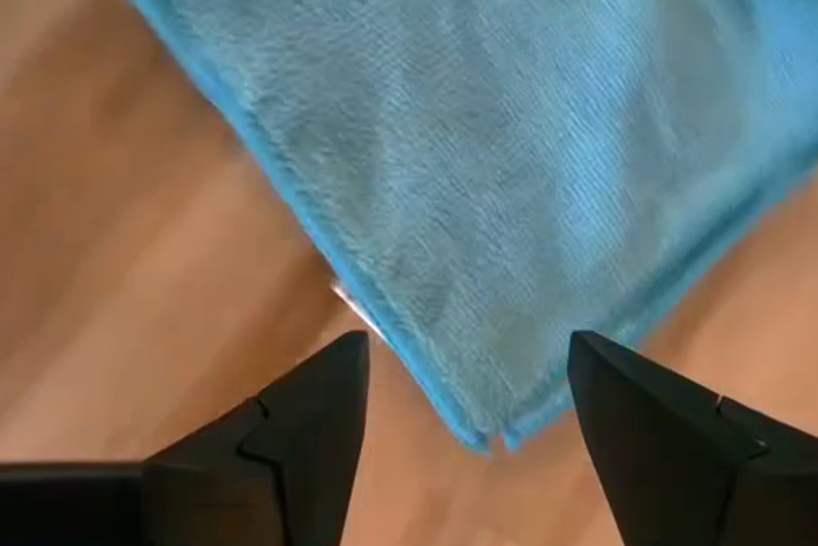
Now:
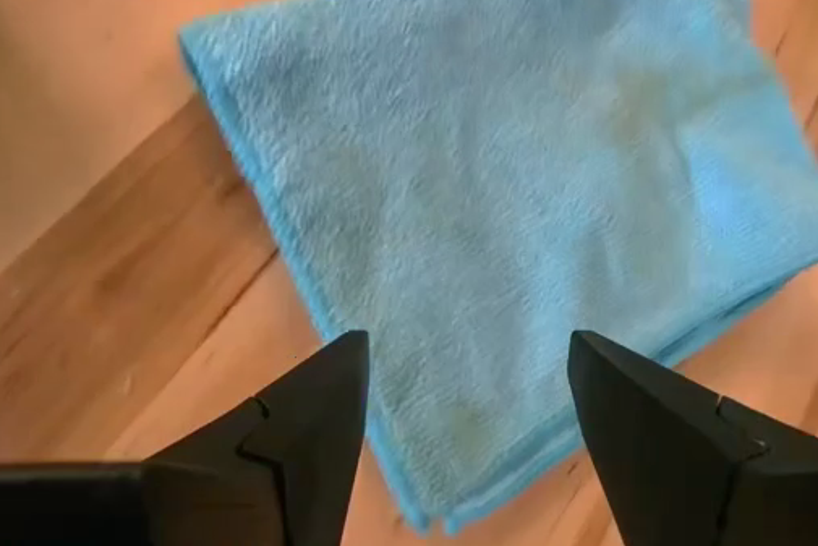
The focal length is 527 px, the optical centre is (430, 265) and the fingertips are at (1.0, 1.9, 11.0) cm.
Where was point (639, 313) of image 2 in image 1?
[693, 180]
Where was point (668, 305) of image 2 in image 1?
[728, 162]
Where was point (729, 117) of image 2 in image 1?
out of view
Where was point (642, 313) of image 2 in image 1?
[697, 180]
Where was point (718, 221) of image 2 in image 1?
[787, 43]
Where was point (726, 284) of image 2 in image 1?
[801, 119]
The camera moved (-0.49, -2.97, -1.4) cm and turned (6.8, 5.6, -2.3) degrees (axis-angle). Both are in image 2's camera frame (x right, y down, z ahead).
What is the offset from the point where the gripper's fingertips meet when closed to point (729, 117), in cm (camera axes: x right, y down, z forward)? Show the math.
Same point in image 1: out of view, so can't triangulate
Estimated depth ≈ 20.8 cm
Right of the camera ≈ 12.0 cm
Down from the camera ≈ -5.9 cm
From the fingertips = (right, down, depth) - fingertips = (12.0, -5.9, 20.8) - (1.0, 1.9, 11.0) = (11.0, -7.8, 9.8) cm
Would closing now pinch that exact spot? no
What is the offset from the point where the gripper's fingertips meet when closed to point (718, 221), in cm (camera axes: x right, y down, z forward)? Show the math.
Same point in image 1: (787, 43)
Lens distortion: small
Corrected for the turn = (787, 43) rotated by (-6.8, -5.6, 2.3) degrees = (711, 136)
Shift in y = 136 - 221 = -85 px
Pixels from centre = 136 - 265 = -129 px
Depth = (focal length · move down - pixels from centre · move ahead) / shift = (527 · (-2.97) - (-129) · (-1.4)) / (-85) = (-1565.19 - 180.6) / (-85) = -1745.79 / (-85) = 20.5 cm
Right of the camera ≈ 11.3 cm
Down from the camera ≈ -1.8 cm
From the fingertips = (right, down, depth) - fingertips = (11.3, -1.8, 20.5) - (1.0, 1.9, 11.0) = (10.3, -3.7, 9.5) cm
Would closing now pinch that exact spot? no
